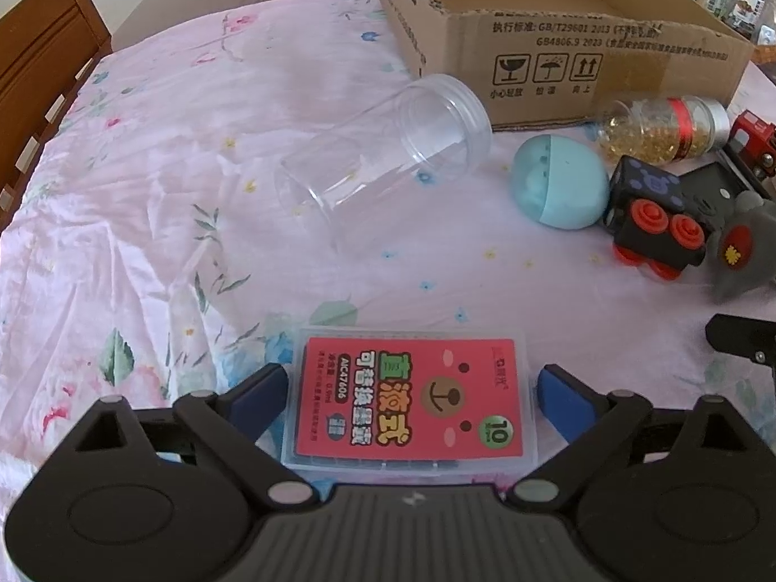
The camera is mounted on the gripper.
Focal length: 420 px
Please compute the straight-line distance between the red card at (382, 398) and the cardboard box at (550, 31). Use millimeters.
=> 188 mm
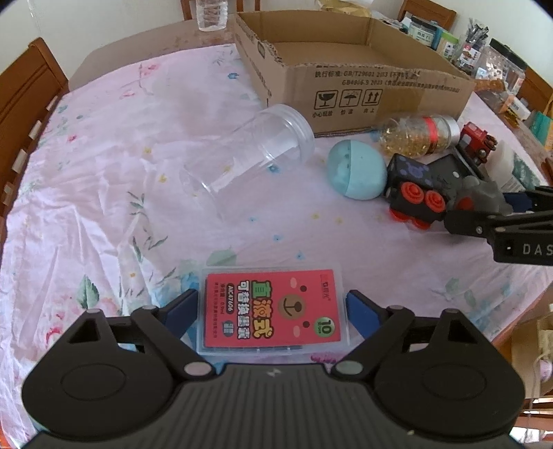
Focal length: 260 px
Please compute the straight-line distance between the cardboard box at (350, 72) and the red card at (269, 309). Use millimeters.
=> 184 mm
